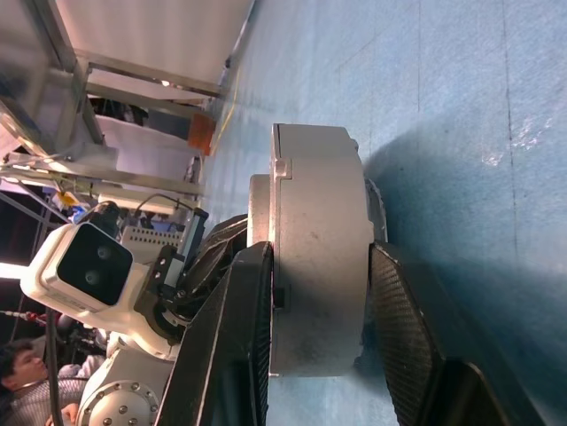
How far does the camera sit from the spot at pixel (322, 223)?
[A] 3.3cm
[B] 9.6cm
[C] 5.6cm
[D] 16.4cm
B

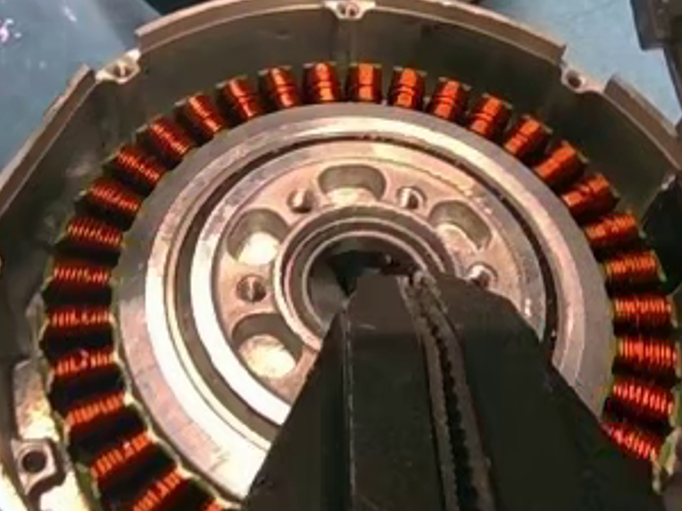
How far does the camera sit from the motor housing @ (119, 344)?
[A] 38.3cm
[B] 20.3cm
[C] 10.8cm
C

